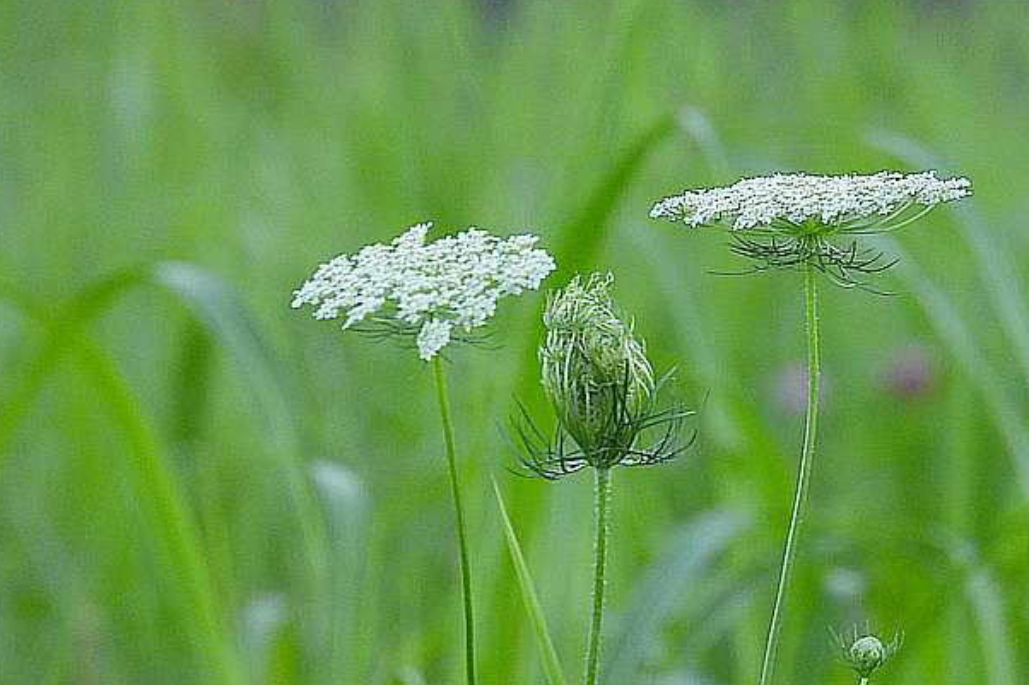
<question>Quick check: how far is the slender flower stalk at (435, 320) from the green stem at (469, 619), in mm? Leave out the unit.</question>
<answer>82</answer>
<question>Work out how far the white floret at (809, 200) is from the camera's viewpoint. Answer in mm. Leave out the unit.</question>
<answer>685</answer>
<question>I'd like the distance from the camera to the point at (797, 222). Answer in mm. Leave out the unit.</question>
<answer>691</answer>
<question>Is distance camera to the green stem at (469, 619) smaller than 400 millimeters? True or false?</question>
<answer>False.</answer>
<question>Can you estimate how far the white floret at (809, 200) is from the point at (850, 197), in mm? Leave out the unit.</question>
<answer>11</answer>
